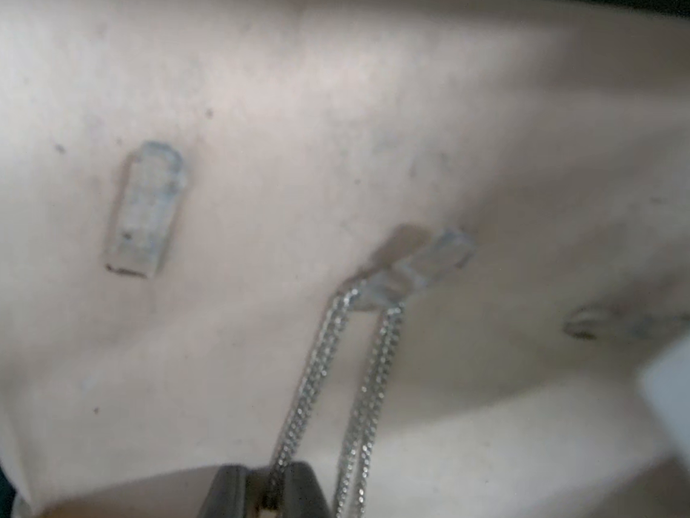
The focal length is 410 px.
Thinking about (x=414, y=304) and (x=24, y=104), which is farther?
(x=414, y=304)

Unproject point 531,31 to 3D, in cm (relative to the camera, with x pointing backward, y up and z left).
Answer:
(-6.2, 2.9, -2.4)

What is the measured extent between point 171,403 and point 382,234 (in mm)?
54

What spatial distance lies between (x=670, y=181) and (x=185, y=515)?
11.4 centimetres

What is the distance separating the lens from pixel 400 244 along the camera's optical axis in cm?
7.5

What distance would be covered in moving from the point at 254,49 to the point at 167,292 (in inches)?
1.62

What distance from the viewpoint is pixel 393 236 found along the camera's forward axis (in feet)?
0.242

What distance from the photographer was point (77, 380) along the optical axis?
0.244 ft

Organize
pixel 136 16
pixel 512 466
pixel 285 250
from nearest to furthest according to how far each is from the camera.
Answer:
pixel 136 16 < pixel 285 250 < pixel 512 466

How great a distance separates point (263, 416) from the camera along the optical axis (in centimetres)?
8.6

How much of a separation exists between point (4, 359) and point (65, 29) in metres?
0.060

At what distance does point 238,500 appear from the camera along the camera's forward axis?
0.079 m

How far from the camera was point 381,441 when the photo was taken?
96 mm

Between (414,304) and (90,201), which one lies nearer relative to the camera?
(90,201)

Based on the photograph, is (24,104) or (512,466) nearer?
(24,104)

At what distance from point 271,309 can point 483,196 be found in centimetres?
4.0

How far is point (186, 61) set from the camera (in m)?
0.054

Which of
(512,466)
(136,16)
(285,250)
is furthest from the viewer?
(512,466)

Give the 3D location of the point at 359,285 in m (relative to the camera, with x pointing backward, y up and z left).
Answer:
(-0.077, -0.005, -0.002)

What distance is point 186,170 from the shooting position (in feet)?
0.199

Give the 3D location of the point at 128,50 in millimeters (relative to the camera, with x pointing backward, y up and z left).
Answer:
(-52, 27, 30)

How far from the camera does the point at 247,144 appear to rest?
0.200ft
